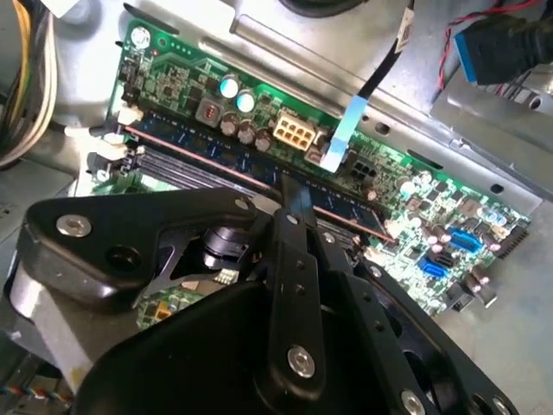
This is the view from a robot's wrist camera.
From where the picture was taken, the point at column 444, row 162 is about 196 mm away.
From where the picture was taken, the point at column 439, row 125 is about 186 mm away.
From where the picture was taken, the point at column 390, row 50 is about 159 mm away.
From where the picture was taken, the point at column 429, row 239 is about 203 mm away.
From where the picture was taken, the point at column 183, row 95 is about 162 mm away.
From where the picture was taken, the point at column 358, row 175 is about 175 mm away.
